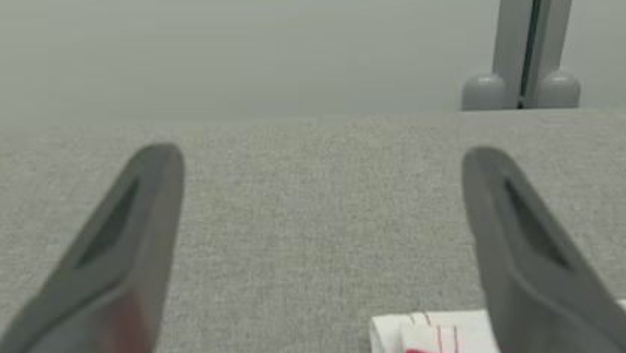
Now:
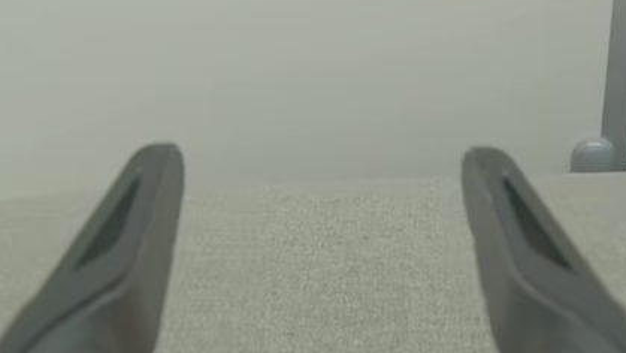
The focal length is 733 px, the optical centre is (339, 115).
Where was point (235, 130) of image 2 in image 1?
[114, 64]
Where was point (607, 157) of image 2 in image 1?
[497, 93]
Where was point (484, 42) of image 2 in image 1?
out of view
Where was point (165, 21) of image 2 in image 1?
out of view
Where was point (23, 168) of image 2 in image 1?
out of view
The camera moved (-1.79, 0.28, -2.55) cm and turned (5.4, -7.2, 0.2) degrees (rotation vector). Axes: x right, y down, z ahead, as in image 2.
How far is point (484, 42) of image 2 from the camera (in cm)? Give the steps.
Match in image 1: out of view, so can't triangulate
Estimated depth ~ 66.1 cm
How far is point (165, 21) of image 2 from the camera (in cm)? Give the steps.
Match in image 1: out of view, so can't triangulate
Estimated depth ~ 68.6 cm
